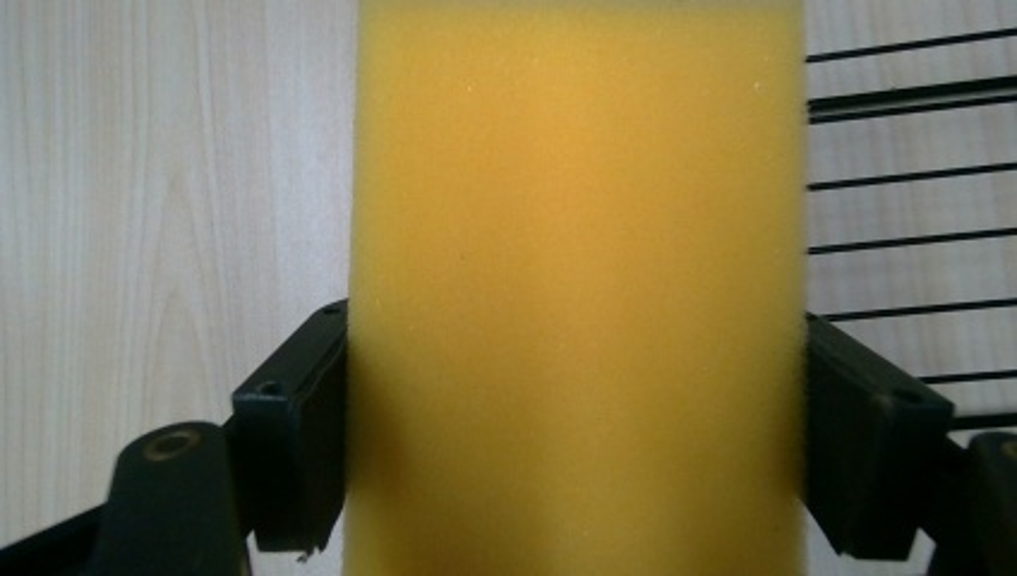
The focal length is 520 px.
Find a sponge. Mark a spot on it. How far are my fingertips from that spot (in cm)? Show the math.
Where the fingertips would meet: pixel (548, 327), depth ≈ 11.2 cm
Sponge: pixel (576, 274), depth ≈ 7.1 cm
Ahead = object depth - fingertip depth = 7.1 - 11.2 = -4.1 cm
Right of the fingertips ≈ 0.1 cm
Down from the fingertips ≈ -1.0 cm
Straight-line distance = sqrt(ahead^2 + right^2 + down^2) = sqrt((-4.1)^2 + 0.1^2 + (-1.0)^2) = 4.2 cm
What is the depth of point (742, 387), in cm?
7.2
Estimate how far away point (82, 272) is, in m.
0.185
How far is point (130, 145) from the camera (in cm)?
19.0
